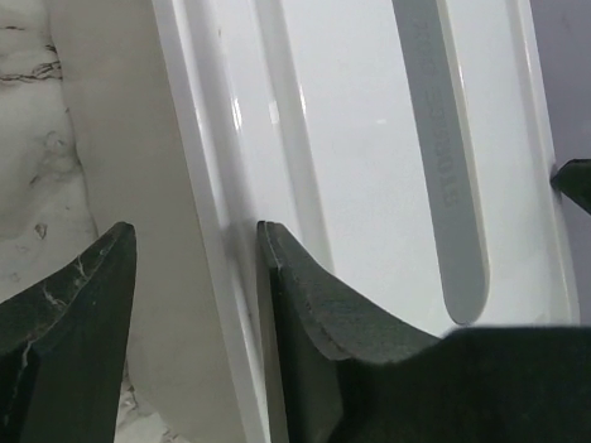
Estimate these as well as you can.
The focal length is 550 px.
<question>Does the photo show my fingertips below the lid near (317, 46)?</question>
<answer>Yes.</answer>
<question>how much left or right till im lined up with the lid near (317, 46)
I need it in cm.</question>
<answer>Right 3.7 centimetres.</answer>
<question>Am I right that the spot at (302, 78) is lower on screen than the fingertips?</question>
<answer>No.</answer>
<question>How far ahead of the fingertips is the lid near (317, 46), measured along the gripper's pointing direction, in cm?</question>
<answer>5.7 centimetres.</answer>
